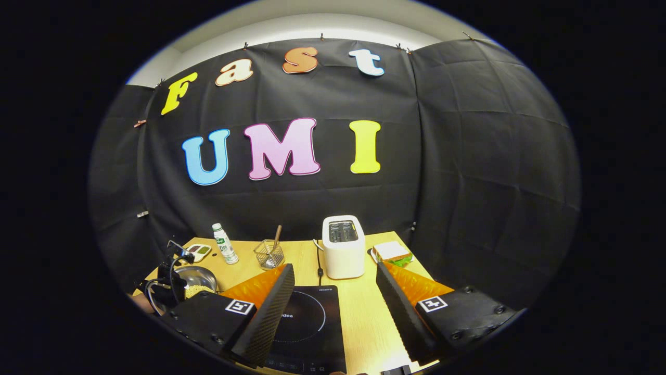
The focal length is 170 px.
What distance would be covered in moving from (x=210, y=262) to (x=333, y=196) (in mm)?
753

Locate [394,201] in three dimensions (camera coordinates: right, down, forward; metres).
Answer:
(0.377, 0.072, 0.991)

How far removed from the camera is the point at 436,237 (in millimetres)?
870

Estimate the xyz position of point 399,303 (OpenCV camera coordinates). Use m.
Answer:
(0.040, 0.078, 0.076)

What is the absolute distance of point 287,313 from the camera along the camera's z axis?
0.29 meters

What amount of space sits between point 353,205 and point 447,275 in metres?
0.81

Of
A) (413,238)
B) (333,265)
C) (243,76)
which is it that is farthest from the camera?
(413,238)

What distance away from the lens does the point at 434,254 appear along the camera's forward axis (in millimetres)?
867

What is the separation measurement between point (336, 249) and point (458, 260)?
80.1 cm

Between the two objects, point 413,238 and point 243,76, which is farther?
point 413,238

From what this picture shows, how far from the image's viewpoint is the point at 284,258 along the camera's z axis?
625 millimetres

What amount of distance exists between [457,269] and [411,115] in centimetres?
112.2

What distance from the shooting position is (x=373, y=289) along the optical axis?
1.391 ft

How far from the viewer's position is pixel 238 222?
2.800 ft

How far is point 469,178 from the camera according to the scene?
663mm

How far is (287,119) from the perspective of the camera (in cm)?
77.9

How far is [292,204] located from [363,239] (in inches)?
20.74

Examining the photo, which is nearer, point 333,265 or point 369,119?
point 333,265

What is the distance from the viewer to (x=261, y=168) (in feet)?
2.68

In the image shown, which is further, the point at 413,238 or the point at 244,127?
the point at 413,238

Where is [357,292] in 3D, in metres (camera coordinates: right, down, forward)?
(0.070, 0.346, 0.418)

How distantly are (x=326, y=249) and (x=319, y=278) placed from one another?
156 mm

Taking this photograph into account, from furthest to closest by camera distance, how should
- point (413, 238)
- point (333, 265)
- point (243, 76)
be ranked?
point (413, 238), point (243, 76), point (333, 265)
